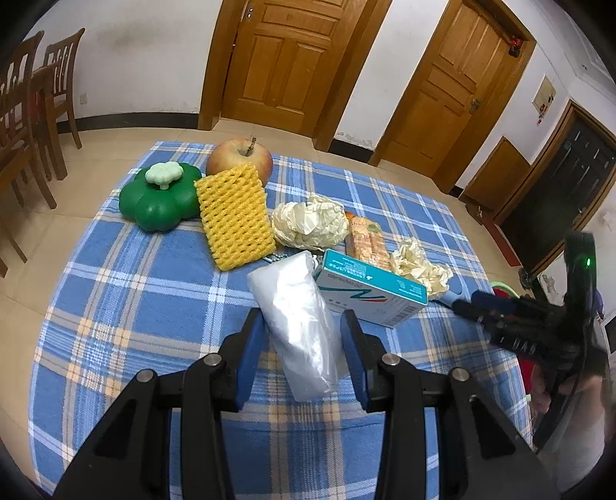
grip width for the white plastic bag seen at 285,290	0.03m
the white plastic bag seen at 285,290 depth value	0.11m
